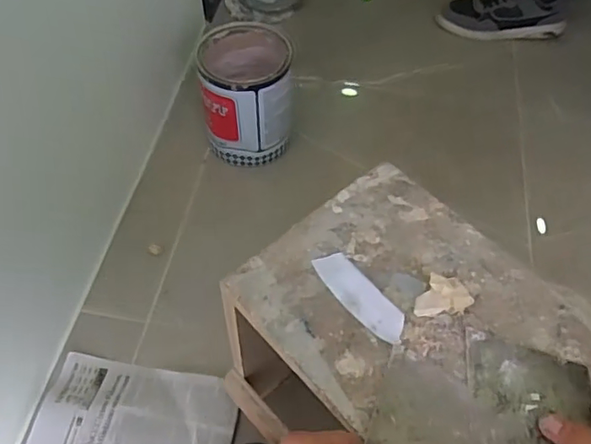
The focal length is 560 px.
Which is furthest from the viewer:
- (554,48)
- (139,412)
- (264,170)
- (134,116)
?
(554,48)

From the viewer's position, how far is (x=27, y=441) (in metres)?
0.760

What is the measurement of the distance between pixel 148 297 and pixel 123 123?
42.3 cm

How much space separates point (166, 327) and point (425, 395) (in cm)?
52.7

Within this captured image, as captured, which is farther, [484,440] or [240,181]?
[240,181]

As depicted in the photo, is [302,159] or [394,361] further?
[302,159]

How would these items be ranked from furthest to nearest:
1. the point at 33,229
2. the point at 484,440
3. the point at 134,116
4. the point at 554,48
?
the point at 554,48
the point at 134,116
the point at 33,229
the point at 484,440

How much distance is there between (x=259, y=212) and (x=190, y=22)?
0.525 m

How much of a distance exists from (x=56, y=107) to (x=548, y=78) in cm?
105.8

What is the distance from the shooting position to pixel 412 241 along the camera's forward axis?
531 mm

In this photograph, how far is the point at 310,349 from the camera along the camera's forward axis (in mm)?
471

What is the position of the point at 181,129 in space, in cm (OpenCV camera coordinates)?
(-22.3, -18.1, 109.9)

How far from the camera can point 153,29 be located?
121.6cm

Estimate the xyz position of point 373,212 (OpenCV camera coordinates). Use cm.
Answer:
(7.6, -0.9, 54.7)

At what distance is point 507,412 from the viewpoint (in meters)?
0.439

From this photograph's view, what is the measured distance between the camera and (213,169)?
41.01 inches

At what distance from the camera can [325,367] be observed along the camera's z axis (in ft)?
1.516

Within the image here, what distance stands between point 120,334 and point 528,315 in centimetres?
60.0

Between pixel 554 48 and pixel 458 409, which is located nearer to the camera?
pixel 458 409

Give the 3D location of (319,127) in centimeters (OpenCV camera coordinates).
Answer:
(4.5, -18.0, 106.1)

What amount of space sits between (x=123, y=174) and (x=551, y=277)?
0.851m

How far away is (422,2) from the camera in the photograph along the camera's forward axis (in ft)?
4.218

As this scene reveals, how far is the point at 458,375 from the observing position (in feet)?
1.499
